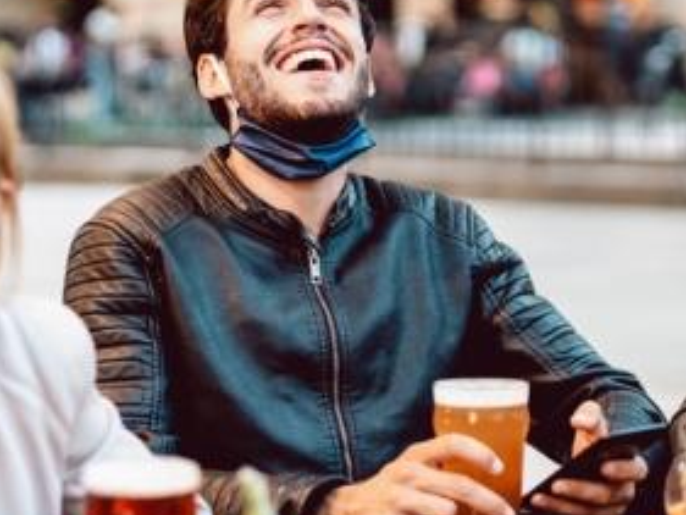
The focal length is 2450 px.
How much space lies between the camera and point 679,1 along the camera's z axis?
31.8 metres

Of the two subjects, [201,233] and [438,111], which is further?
[438,111]

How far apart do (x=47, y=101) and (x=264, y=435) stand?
21658mm

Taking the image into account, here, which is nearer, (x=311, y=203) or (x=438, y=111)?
(x=311, y=203)

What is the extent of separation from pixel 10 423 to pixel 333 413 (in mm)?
1310

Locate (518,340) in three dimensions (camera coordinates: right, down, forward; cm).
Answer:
(31, 15, 435)

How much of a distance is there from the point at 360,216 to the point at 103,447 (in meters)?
1.28

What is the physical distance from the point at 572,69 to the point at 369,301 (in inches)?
926

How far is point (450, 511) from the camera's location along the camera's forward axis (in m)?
3.46

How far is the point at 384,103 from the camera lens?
2568cm

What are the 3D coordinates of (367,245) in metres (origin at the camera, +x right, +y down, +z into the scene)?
(0.04, -0.02, 4.29)

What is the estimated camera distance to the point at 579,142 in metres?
22.0

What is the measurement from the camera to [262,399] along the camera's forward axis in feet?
13.6

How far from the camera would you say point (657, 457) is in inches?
158

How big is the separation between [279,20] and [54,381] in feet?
4.46

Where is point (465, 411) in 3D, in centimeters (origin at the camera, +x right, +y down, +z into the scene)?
(18, 22, 356)

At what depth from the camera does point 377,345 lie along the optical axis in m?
4.24

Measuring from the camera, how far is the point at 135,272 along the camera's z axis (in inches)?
163

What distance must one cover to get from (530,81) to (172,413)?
2188 centimetres

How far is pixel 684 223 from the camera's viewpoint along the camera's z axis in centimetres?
1787

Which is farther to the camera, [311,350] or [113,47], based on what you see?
[113,47]
